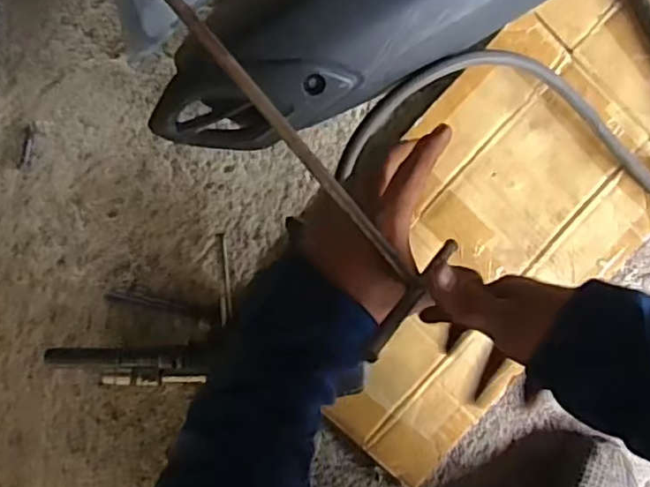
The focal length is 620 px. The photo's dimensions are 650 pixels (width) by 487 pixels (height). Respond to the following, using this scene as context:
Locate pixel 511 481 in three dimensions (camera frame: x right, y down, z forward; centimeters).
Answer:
(21.8, 27.7, 68.9)

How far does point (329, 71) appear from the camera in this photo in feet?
1.781

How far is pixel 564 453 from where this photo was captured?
25.99 inches

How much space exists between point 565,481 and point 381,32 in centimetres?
50.7

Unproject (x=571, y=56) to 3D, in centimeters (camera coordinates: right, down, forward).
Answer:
(27.3, -20.3, 67.2)

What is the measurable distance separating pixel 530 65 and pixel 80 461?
64.2cm

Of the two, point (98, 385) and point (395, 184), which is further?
point (98, 385)

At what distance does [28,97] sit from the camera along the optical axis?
0.695 metres

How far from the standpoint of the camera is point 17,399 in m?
0.700

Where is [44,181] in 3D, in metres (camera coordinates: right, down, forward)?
(-0.299, -0.065, 0.699)

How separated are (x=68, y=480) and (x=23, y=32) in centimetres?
48.8

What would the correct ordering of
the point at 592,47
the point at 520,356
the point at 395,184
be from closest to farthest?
the point at 520,356 → the point at 395,184 → the point at 592,47

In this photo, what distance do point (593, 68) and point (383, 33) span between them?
0.940 feet

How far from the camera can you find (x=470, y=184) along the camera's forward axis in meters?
0.678

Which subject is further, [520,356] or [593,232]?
[593,232]

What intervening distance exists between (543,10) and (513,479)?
20.74 inches

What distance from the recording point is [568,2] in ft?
2.186

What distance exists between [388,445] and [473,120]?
14.71 inches

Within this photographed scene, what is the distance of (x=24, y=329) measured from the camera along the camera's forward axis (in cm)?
69.9

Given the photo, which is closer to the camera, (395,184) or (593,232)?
(395,184)

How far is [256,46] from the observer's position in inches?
20.82

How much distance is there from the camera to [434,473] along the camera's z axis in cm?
68.9

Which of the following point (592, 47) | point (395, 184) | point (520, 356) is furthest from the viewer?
point (592, 47)
